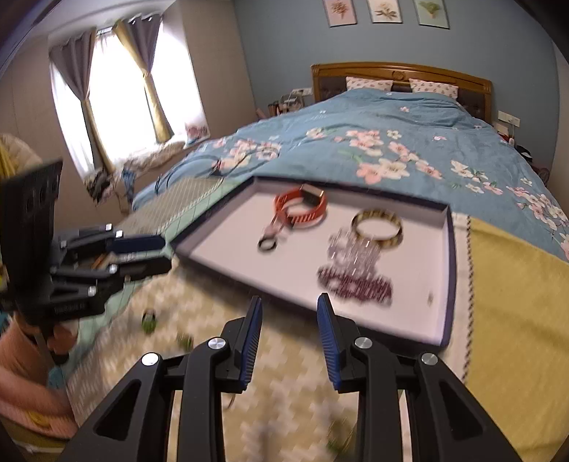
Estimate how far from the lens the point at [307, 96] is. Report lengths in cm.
The depth is 221.5 centimeters.
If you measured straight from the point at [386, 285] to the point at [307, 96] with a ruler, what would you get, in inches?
Somewhere around 101.8 inches.
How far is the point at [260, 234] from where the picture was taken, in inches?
Estimated at 11.0 inches.
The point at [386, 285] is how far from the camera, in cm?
Looks like 18.2 centimeters.
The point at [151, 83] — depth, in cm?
About 173.7 centimeters from the camera.
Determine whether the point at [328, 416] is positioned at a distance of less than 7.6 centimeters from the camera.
No
